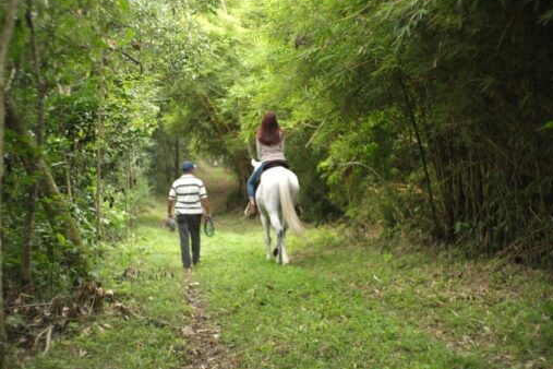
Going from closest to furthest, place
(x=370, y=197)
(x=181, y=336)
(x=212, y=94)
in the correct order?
1. (x=181, y=336)
2. (x=370, y=197)
3. (x=212, y=94)

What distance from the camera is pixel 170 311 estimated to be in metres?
4.61

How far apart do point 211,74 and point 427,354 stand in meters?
13.4

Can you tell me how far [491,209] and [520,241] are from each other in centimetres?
54

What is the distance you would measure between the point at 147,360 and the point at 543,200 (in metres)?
4.01

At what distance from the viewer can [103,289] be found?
4138 millimetres

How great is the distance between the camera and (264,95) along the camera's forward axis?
6.92 m

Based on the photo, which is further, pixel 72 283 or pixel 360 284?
pixel 360 284

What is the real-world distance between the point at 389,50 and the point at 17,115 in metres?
3.29

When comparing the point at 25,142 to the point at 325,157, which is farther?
the point at 325,157

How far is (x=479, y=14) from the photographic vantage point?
136 inches

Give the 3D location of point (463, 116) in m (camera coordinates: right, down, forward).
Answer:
(2.02, -0.74, 5.05)

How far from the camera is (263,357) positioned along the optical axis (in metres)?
3.51

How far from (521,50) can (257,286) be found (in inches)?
145

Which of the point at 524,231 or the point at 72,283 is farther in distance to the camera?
the point at 524,231

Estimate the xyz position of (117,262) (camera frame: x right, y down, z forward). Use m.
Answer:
(-1.77, 0.87, 5.21)

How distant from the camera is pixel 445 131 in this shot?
5.77 metres

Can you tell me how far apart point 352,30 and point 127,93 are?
3084 mm

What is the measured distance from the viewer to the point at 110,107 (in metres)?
5.95

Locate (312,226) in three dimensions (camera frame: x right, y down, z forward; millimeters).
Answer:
(955, 1112, 12401)

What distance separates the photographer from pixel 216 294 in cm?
549

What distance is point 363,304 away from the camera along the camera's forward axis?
4.77m

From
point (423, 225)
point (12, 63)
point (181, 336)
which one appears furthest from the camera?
point (423, 225)
